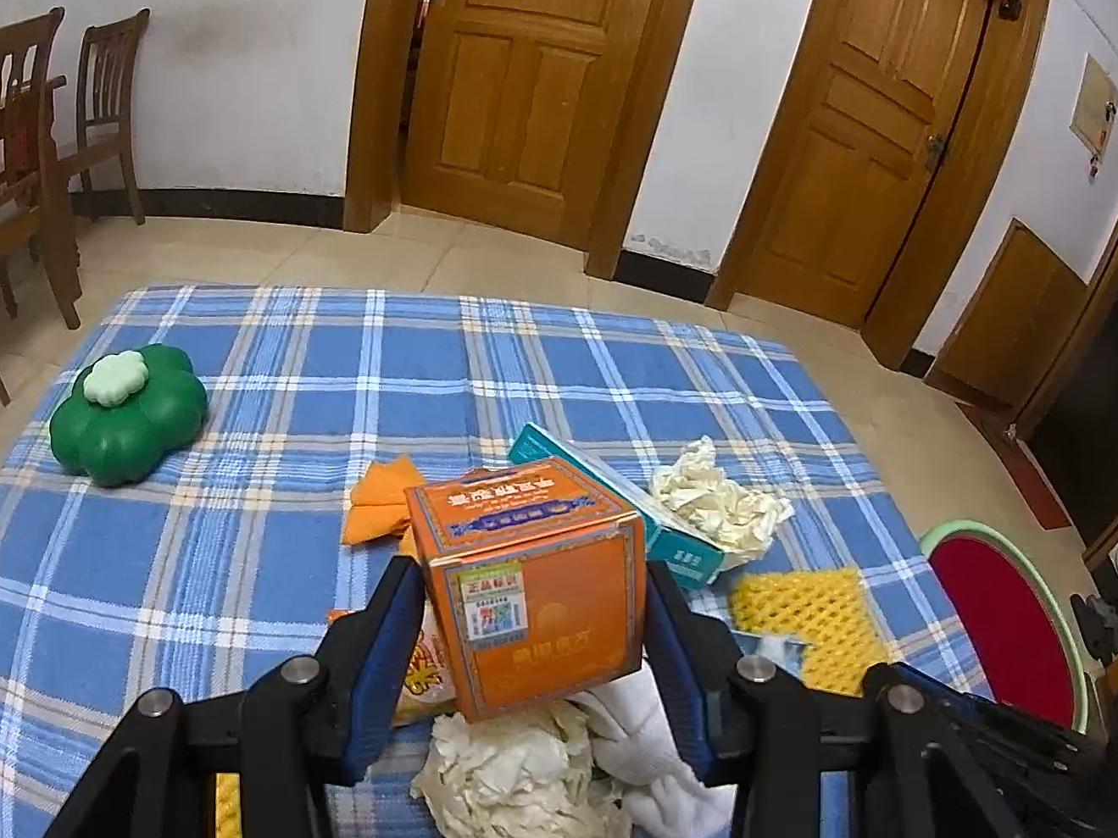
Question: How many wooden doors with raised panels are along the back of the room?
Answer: Two

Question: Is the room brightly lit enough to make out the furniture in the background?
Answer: Yes, it's well lit

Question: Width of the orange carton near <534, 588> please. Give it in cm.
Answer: 5cm

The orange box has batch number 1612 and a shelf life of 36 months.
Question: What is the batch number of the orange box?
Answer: The orange box's batch number is 1612.

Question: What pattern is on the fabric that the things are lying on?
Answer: Blue and white plaid

